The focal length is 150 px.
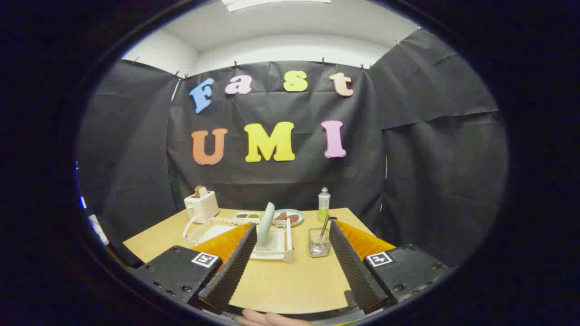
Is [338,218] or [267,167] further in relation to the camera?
[267,167]

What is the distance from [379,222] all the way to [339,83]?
4.516ft

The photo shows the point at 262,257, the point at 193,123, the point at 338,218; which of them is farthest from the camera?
the point at 193,123

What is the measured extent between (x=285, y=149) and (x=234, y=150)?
0.363 metres

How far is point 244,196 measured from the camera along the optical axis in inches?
38.80

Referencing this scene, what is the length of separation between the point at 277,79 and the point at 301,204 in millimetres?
1121

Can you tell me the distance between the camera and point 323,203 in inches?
27.89

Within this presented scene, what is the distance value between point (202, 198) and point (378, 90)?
1545 mm

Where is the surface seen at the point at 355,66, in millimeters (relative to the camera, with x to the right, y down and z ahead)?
(592, -1102, 968)

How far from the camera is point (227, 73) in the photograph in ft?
2.925

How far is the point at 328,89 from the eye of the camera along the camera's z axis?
38.58 inches

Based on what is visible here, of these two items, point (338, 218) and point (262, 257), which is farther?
point (338, 218)

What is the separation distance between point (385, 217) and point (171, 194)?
1.786 m

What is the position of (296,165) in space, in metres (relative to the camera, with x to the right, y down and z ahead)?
(0.016, -0.011, 0.995)

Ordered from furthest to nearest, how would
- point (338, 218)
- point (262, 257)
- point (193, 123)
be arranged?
point (193, 123), point (338, 218), point (262, 257)

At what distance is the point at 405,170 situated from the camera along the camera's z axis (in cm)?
77.0

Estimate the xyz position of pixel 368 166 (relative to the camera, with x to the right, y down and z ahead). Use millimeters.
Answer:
(561, -4, 1001)

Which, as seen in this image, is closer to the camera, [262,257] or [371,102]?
[262,257]

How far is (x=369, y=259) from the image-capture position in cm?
6.1

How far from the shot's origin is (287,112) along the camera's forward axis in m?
0.976

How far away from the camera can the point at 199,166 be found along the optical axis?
94.5cm

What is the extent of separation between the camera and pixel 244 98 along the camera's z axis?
93.6 centimetres

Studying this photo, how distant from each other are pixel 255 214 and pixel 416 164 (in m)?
1.060
